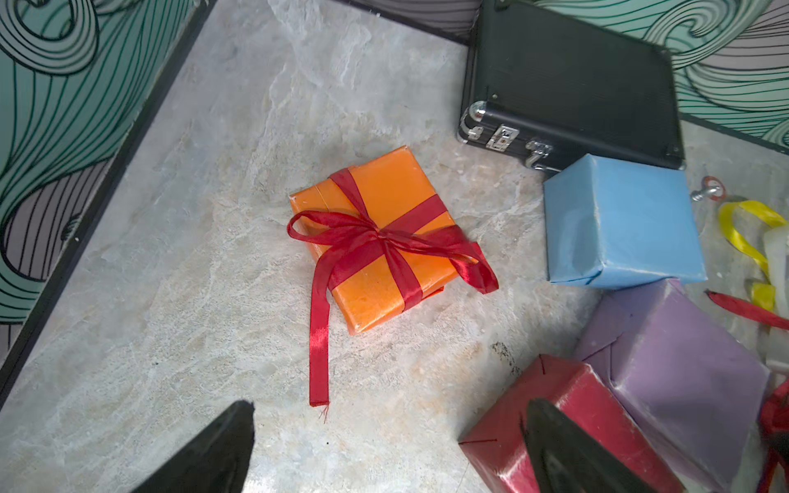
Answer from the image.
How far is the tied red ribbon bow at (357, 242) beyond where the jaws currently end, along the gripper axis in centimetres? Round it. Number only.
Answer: 17
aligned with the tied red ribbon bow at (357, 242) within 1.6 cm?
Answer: no
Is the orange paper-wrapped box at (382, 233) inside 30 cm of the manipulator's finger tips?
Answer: yes
